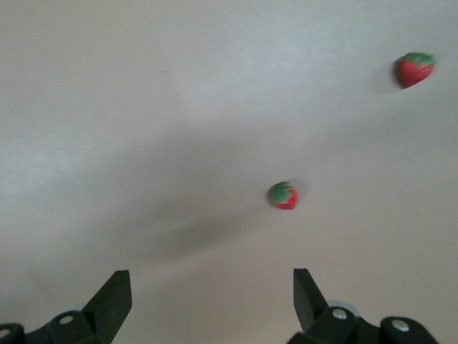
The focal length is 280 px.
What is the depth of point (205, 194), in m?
0.350
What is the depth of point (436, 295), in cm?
38.1
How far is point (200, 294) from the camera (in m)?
0.386
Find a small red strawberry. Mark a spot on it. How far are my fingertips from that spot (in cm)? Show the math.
Where the fingertips would meet: at (212, 274), depth ≈ 16.4 cm
Small red strawberry: at (416, 66), depth ≈ 29.3 cm
Forward = object depth - fingertip depth = 29.3 - 16.4 = 12.9 cm
Right of the fingertips ≈ 20.9 cm
Down from the fingertips ≈ -17.4 cm
Straight-line distance = sqrt(forward^2 + right^2 + down^2) = sqrt(12.9^2 + 20.9^2 + (-17.4)^2) = 30.1 cm
